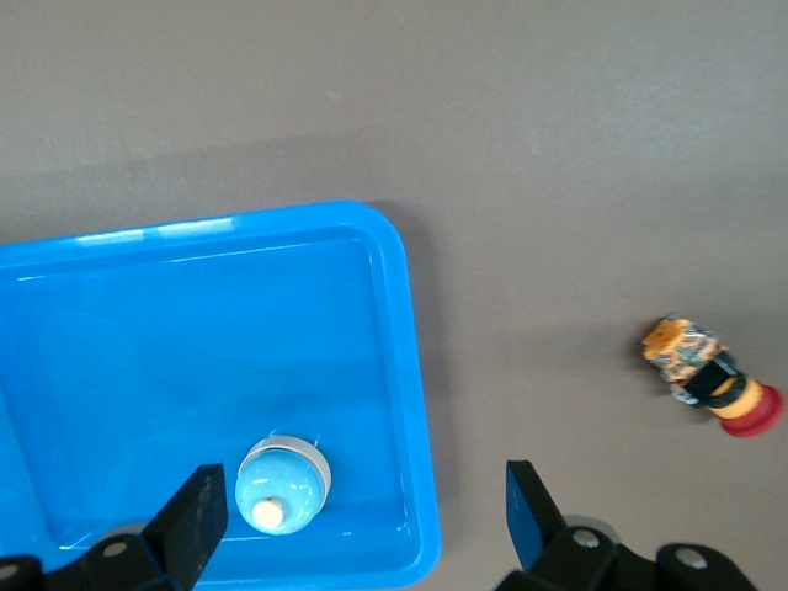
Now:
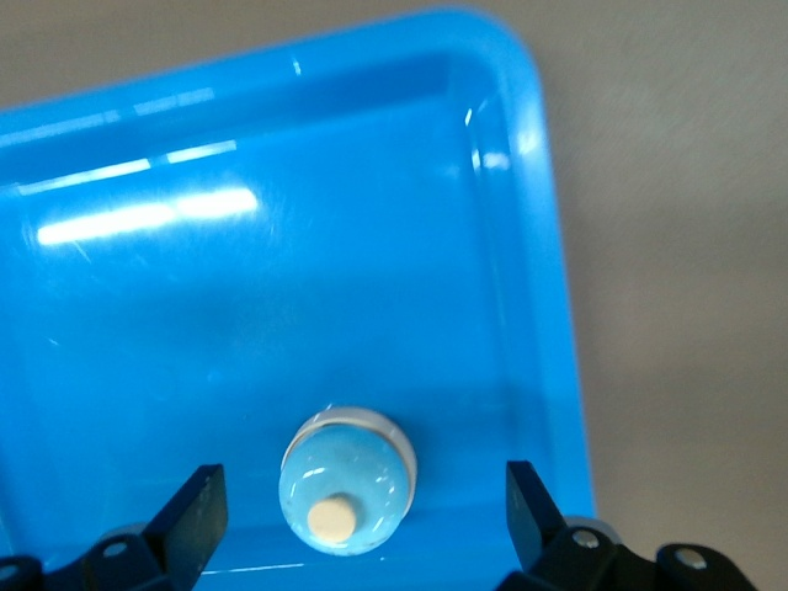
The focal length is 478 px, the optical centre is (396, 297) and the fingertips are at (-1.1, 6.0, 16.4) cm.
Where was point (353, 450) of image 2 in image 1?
[285, 467]
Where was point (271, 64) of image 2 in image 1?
[246, 219]
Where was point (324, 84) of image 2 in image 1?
[279, 231]
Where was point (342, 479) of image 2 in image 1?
[277, 487]
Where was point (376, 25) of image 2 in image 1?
[309, 205]
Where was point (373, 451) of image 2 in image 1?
[299, 468]
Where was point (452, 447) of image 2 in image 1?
[355, 465]
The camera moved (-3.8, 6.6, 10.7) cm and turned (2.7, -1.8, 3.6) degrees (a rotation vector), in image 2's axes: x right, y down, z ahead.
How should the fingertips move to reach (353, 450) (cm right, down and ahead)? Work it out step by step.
Match in image 1: (285, 467)
Lens distortion: small
Without the rotation = (285, 467) rotated by (-2.7, 1.8, -3.6) degrees = (311, 498)
Shift in y = 498 - 450 = 48 px
Pixels from centre = 498 - 297 = 201 px
Depth = (focal length · move down - pixels from centre · move ahead) / shift = (478 · 6.6 - 201 · 10.7) / 48 = (3154.8 - 2150.7) / 48 = 1004.1 / 48 = 20.9 cm
Right of the camera = (x - centre x) · depth / focal length = (353 - 396) · 20.9 / 478 = -1.9 cm
Down from the camera = (y - centre y) · depth / focal length = (450 - 297) · 20.9 / 478 = 6.7 cm
From the fingertips = (right, down, depth) - fingertips = (-1.9, 6.7, 20.9) - (-1.1, 6.0, 16.4) = (-0.8, 0.7, 4.5) cm
Would the fingertips close on that exact spot? no
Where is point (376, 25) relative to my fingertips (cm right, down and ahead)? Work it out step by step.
Match in image 1: (309, 205)
Lens distortion: small
Without the rotation = (309, 205) rotated by (-2.7, 1.8, -3.6) degrees = (320, 234)
Shift in y = 234 - 25 = 209 px
Pixels from centre = 234 - 297 = -63 px
Depth = (focal length · move down - pixels from centre · move ahead) / shift = (478 · 6.6 - (-63) · 10.7) / 209 = (3154.8 - (-674.1)) / 209 = 3828.9 / 209 = 18.3 cm
Right of the camera = (x - centre x) · depth / focal length = (376 - 396) · 18.3 / 478 = -0.8 cm
Down from the camera = (y - centre y) · depth / focal length = (25 - 297) · 18.3 / 478 = -10.4 cm
From the fingertips = (right, down, depth) - fingertips = (-0.8, -10.4, 18.3) - (-1.1, 6.0, 16.4) = (0.3, -16.4, 1.9) cm
Would the fingertips close on that exact spot? no
